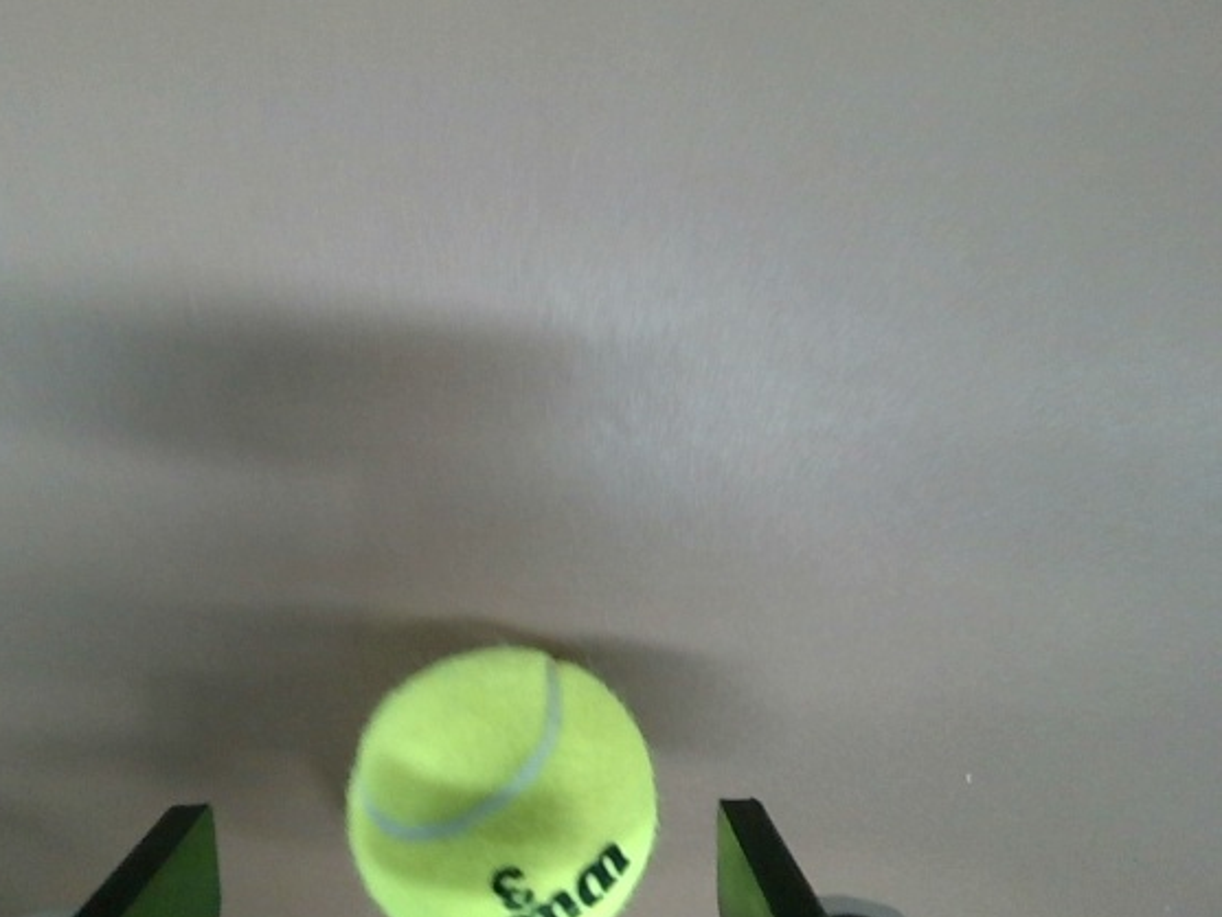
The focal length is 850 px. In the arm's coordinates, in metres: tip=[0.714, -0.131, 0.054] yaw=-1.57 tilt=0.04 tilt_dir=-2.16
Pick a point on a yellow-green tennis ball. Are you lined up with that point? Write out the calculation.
Yellow-green tennis ball: pixel (503, 786)
Going straight down, the gripper lands at: (469, 822)
Error right in the image ≈ 0.007 m
Error up in the image ≈ 0.007 m
Image right, in the arm's axes = (cos(yaw), sin(yaw)) = (cos(-1.57), sin(-1.57)) = (0.001, -1.000)
Image up, in the arm's axes = (-sin(yaw), cos(yaw)) = (1.000, 0.001)
Move = error right · image right + error up · image up = 0.007 · (0.001, -1.000) + 0.007 · (1.000, 0.001) = (0.007, -0.007) m
Target = tip + move = (0.714, -0.131) + (0.007, -0.007) = (0.721, -0.138) m
Length of the move = √(0.007² + (-0.007)²) = 0.010 m
Lined up (within 0.02 m)? 0.010 < 0.02, so yes
